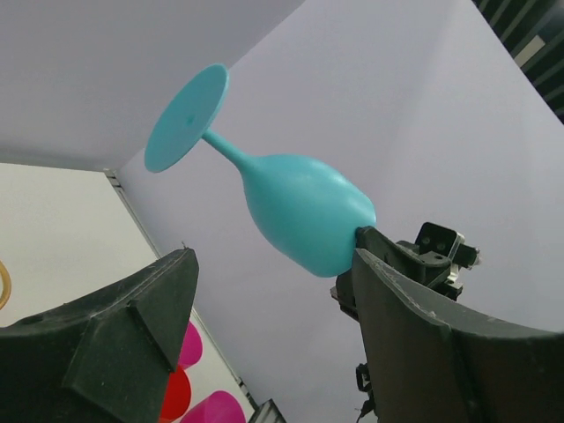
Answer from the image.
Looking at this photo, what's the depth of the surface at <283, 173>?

Approximately 23.9 cm.

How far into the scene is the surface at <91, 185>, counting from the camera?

Approximately 81.5 cm.

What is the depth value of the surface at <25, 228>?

Approximately 60.1 cm.

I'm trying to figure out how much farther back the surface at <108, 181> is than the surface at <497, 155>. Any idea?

Approximately 15.6 cm.

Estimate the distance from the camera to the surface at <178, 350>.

Approximately 12.2 cm.

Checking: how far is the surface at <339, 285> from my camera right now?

Approximately 30.1 cm.

